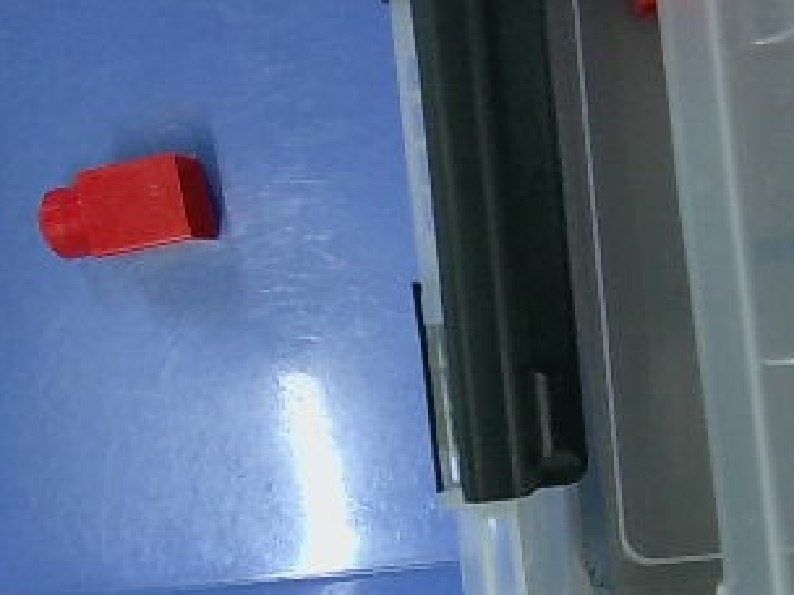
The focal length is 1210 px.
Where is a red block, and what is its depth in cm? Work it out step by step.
Position in the image: (142, 204)
Opposite edges: (39, 220), (206, 193)
Size in the image = √((206 - 39)² + (220 - 193)²) = 169 px
Physical size ≈ 6.0 cm
Distance from the camera = focal length × physical size / size in the image = 1210 × 6.0 / 169 = 43.0 cm
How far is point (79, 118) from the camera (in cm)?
45.9
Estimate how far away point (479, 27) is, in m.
0.281
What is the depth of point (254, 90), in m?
0.455
